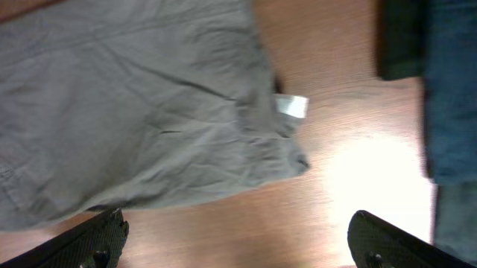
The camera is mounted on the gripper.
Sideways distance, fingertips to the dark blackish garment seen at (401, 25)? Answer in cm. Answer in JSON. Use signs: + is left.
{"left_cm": -19.7}
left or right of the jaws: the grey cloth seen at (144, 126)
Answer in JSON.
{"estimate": "left"}
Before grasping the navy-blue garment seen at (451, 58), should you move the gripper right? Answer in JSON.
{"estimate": true}
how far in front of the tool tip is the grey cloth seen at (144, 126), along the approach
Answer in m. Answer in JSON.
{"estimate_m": 0.241}
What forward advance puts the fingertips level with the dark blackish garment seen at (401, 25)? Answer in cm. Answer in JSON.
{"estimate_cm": 24.6}
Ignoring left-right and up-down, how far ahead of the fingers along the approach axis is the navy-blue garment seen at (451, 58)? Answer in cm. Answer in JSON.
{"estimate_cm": 22.9}
